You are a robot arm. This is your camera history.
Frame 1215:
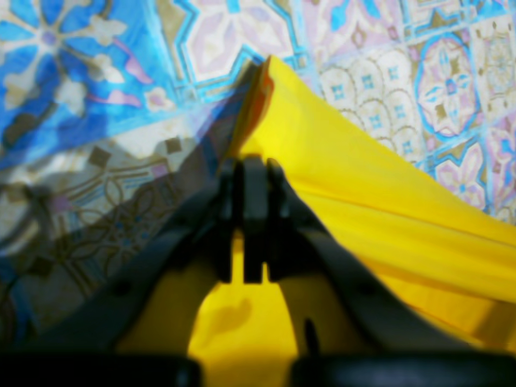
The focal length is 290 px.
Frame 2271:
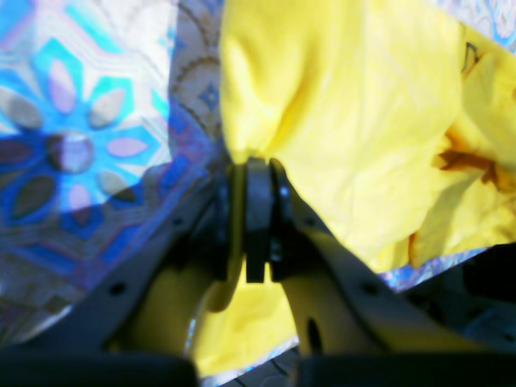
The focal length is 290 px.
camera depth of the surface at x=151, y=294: 6.4 centimeters.
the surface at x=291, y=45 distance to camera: 13.7 centimeters.
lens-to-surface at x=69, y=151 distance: 11.4 centimeters.
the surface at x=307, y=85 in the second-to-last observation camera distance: 18.4 centimeters.
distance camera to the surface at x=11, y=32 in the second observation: 9.7 centimeters.
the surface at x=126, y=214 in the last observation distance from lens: 13.1 centimeters.
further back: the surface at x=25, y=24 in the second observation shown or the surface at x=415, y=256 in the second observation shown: The surface at x=415, y=256 in the second observation shown.
